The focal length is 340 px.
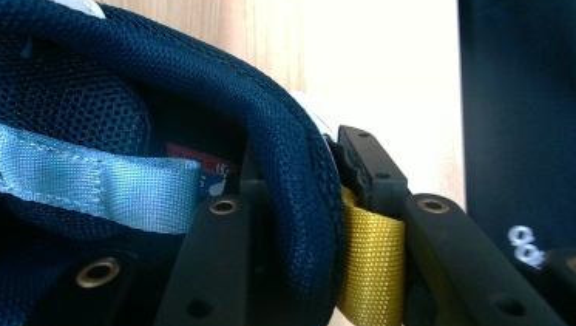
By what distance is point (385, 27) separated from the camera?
186 mm

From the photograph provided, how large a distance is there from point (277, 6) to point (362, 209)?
5.98 inches

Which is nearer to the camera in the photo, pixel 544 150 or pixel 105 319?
pixel 105 319

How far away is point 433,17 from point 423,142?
69 millimetres

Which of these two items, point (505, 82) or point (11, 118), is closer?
point (11, 118)

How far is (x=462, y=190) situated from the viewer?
0.599ft

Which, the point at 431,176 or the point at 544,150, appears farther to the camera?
the point at 544,150

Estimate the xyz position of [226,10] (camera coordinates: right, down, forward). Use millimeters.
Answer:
(-36, -89, 195)

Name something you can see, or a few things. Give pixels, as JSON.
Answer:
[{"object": "sneaker", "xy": [74, 95]}]

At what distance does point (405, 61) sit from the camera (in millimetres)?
185

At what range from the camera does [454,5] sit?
182 millimetres

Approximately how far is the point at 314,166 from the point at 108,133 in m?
0.064

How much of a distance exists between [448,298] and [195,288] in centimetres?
4.3

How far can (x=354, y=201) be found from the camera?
90 millimetres

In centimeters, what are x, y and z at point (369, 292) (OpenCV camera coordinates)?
(1.9, 3.0, 7.7)

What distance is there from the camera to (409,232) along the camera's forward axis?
0.248ft

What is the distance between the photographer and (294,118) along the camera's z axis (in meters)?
0.090

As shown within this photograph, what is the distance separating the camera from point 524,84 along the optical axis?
208 mm
